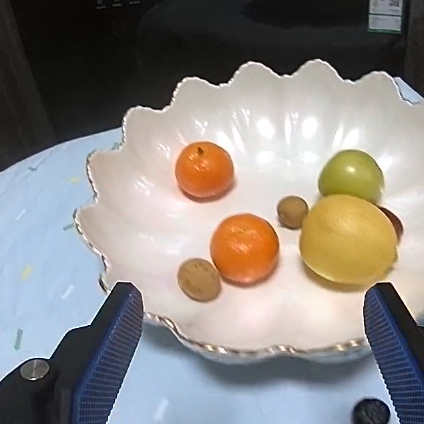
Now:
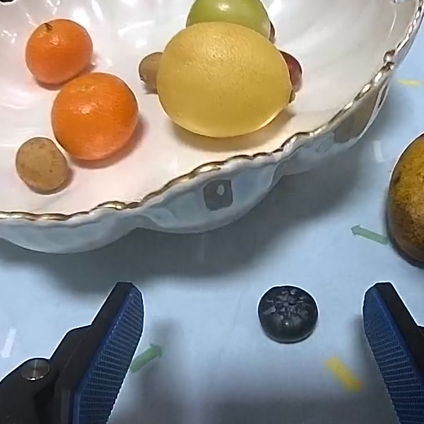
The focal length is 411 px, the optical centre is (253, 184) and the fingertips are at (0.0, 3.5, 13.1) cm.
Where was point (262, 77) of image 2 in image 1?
[380, 252]
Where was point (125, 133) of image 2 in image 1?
[269, 267]
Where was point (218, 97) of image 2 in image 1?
[348, 263]
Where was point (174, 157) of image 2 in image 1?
[302, 290]
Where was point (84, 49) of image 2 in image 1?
[227, 172]
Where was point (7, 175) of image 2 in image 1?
[165, 279]
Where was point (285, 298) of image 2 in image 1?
[372, 406]
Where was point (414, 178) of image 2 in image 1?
out of view
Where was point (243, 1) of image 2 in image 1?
[365, 165]
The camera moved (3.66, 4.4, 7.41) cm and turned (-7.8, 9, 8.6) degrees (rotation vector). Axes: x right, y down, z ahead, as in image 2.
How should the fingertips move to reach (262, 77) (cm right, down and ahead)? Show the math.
Same point in image 1: (380, 252)
Lens distortion: small
Corrected for the turn = (380, 252) rotated by (7.8, -9, -8.6) degrees = (315, 180)
Shift in y = 180 - 77 = 103 px
Pixels from centre = 180 - 184 = -4 px
Depth = (focal length * move down - pixels from centre * move ahead) / shift = (411 * 4.4 - (-4) * 7.41) / 103 = (1808.4 - (-29.64)) / 103 = 1838.04 / 103 = 17.8 cm
Right of the camera = (x - centre x) * depth / focal length = (262 - 253) * 17.8 / 411 = 0.4 cm
Down from the camera = (y - centre y) * depth / focal length = (77 - 184) * 17.8 / 411 = -4.6 cm
From the fingertips = (right, down, depth) - fingertips = (0.4, -4.6, 17.8) - (0.0, 3.5, 13.1) = (0.4, -8.1, 4.7) cm
Between the fingers? no
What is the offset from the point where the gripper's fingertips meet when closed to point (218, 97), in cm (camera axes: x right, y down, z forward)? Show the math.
Same point in image 1: (348, 263)
Lens distortion: small
Corrected for the turn = (348, 263) rotated by (7.8, -9, -8.6) degrees = (287, 195)
Shift in y = 195 - 97 = 98 px
Pixels from centre = 195 - 184 = 11 px
Depth = (focal length * move down - pixels from centre * move ahead) / shift = (411 * 4.4 - 11 * 7.41) / 98 = (1808.4 - 81.51) / 98 = 1726.89 / 98 = 17.6 cm
Right of the camera = (x - centre x) * depth / focal length = (218 - 253) * 17.6 / 411 = -1.5 cm
Down from the camera = (y - centre y) * depth / focal length = (97 - 184) * 17.6 / 411 = -3.7 cm
From the fingertips = (right, down, depth) - fingertips = (-1.5, -3.7, 17.6) - (0.0, 3.5, 13.1) = (-1.5, -7.2, 4.5) cm
Between the fingers? no
